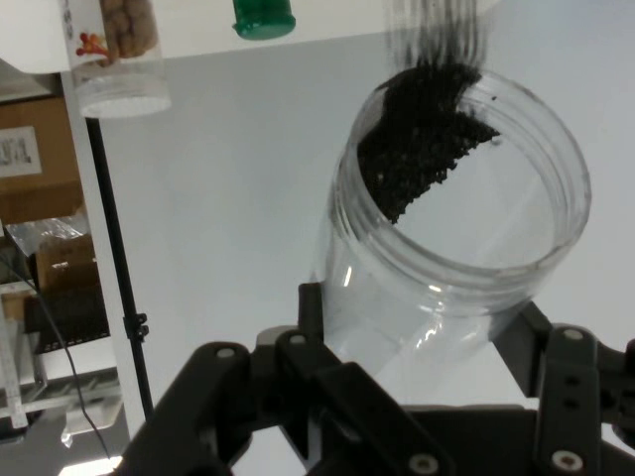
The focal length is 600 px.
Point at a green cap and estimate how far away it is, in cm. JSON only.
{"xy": [261, 19], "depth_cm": 34.5}
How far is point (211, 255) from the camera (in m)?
1.067
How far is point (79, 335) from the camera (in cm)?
172.5
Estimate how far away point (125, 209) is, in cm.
105.8
